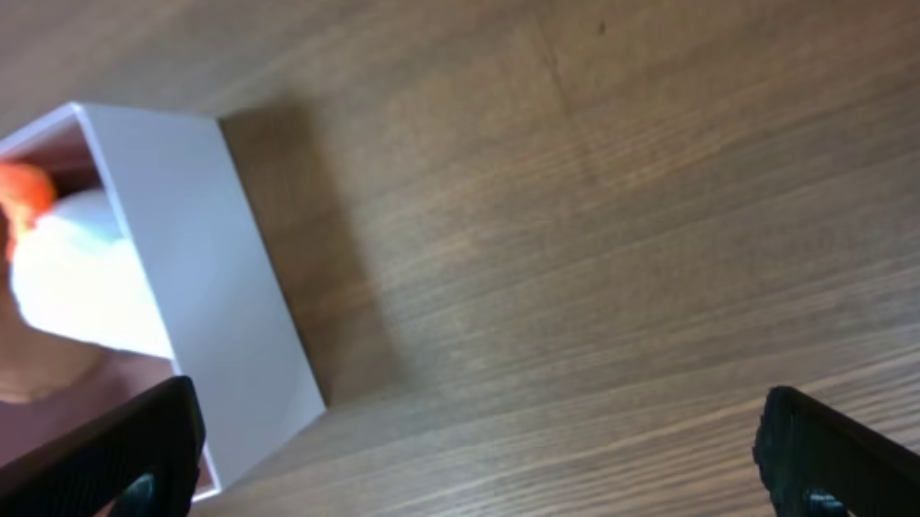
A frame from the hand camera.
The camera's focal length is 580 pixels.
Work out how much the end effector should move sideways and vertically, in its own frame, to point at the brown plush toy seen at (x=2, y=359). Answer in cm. Left 25.6 centimetres and down 13.0 centimetres.
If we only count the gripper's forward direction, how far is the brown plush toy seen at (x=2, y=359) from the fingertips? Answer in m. 0.162 metres.
